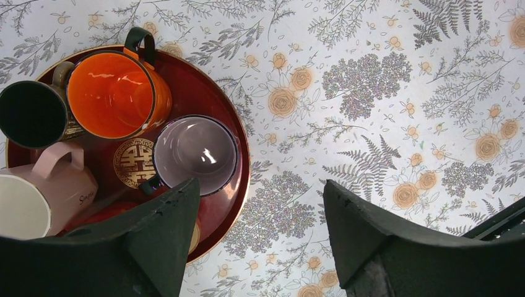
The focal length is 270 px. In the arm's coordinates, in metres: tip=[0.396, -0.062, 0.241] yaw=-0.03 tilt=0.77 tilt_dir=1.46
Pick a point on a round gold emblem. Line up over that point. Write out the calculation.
Round gold emblem: at (132, 159)
Where the gripper would land: (249, 149)
Error right in the picture ≈ -0.160 m
Error up in the picture ≈ -0.015 m
Picture right, in the arm's axes = (cos(yaw), sin(yaw)) = (cos(-0.03), sin(-0.03)) = (1.000, -0.030)
Picture up, in the arm's axes = (-sin(yaw), cos(yaw)) = (0.030, 1.000)
Move = error right × picture right + error up × picture up = -0.160 × (1.000, -0.030) + (-0.015) × (0.030, 1.000) = (-0.160, -0.010) m
Goal = tip + move = (0.396, -0.062) + (-0.160, -0.010) = (0.236, -0.072) m
Distance to move = √((-0.160)² + (-0.010)²) = 0.160 m
Lined up before the move (within 0.02 m)? 0.160 ≥ 0.02, so no
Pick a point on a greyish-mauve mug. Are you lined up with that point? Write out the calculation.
Greyish-mauve mug: at (195, 151)
Where the gripper would land: (249, 149)
Error right in the picture ≈ -0.072 m
Error up in the picture ≈ -0.003 m
Picture right, in the arm's axes = (cos(yaw), sin(yaw)) = (cos(-0.03), sin(-0.03)) = (1.000, -0.030)
Picture up, in the arm's axes = (-sin(yaw), cos(yaw)) = (0.030, 1.000)
Move = error right × picture right + error up × picture up = -0.072 × (1.000, -0.030) + (-0.003) × (0.030, 1.000) = (-0.072, -0.001) m
Goal = tip + move = (0.396, -0.062) + (-0.072, -0.001) = (0.324, -0.063) m
Distance to move = √((-0.072)² + (-0.001)²) = 0.072 m
Lined up (within 0.02 m)? 0.072 ≥ 0.02, so no
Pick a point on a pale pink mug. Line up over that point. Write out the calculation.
Pale pink mug: at (48, 189)
Where the gripper would land: (249, 149)
Error right in the picture ≈ -0.199 m
Error up in the picture ≈ -0.030 m
Picture right, in the arm's axes = (cos(yaw), sin(yaw)) = (cos(-0.03), sin(-0.03)) = (1.000, -0.030)
Picture up, in the arm's axes = (-sin(yaw), cos(yaw)) = (0.030, 1.000)
Move = error right × picture right + error up × picture up = -0.199 × (1.000, -0.030) + (-0.030) × (0.030, 1.000) = (-0.200, -0.024) m
Goal = tip + move = (0.396, -0.062) + (-0.200, -0.024) = (0.196, -0.086) m
Distance to move = √((-0.200)² + (-0.024)²) = 0.201 m
Lined up before the move (within 0.02 m)? 0.201 ≥ 0.02, so no
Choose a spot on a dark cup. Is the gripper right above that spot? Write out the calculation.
Dark cup: at (39, 124)
Where the gripper would land: (249, 149)
Error right in the picture ≈ -0.219 m
Error up in the picture ≈ 0.033 m
Picture right, in the arm's axes = (cos(yaw), sin(yaw)) = (cos(-0.03), sin(-0.03)) = (1.000, -0.030)
Picture up, in the arm's axes = (-sin(yaw), cos(yaw)) = (0.030, 1.000)
Move = error right × picture right + error up × picture up = -0.219 × (1.000, -0.030) + 0.033 × (0.030, 1.000) = (-0.218, 0.040) m
Goal = tip + move = (0.396, -0.062) + (-0.218, 0.040) = (0.178, -0.022) m
Distance to move = √((-0.218)² + 0.040²) = 0.222 m
Lined up (within 0.02 m)? 0.222 ≥ 0.02, so no
